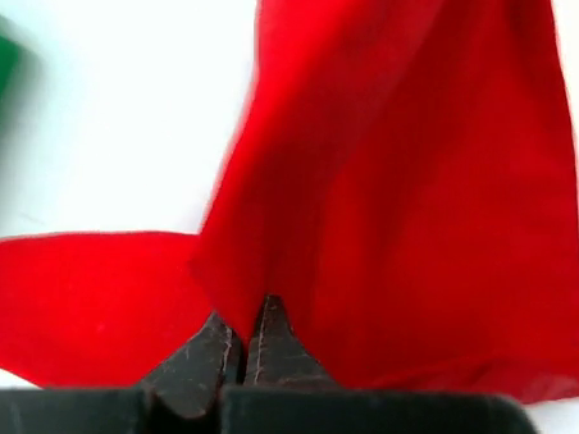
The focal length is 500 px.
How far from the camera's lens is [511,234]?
0.24 metres

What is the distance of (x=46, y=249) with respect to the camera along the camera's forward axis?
303 mm

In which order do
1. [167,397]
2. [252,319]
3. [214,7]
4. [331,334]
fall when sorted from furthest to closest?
[214,7], [331,334], [252,319], [167,397]

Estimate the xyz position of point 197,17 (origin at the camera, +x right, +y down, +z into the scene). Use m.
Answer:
(-0.054, -0.118, 0.303)

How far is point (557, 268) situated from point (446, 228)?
2.16 inches

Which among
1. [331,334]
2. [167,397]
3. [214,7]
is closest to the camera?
[167,397]

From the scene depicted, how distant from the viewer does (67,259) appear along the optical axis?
29.9cm

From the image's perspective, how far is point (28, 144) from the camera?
13.49 inches

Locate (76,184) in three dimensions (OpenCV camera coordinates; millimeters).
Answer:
(-142, -21, 331)

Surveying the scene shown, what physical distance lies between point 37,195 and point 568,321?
0.33 m

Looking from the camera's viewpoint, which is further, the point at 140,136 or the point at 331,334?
the point at 140,136

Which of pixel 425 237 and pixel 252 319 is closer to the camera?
pixel 252 319

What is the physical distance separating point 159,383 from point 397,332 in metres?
0.18

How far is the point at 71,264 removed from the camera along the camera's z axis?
297mm

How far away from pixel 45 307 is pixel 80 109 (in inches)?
5.18

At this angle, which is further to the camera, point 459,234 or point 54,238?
point 54,238

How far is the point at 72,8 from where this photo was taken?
1.085 ft

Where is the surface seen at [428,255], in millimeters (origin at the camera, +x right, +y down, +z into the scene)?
(68, 19, 246)

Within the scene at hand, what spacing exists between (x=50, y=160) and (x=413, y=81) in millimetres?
240

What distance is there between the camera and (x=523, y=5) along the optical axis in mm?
245

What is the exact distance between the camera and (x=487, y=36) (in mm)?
244

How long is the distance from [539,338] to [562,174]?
78 millimetres

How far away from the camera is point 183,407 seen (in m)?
0.07
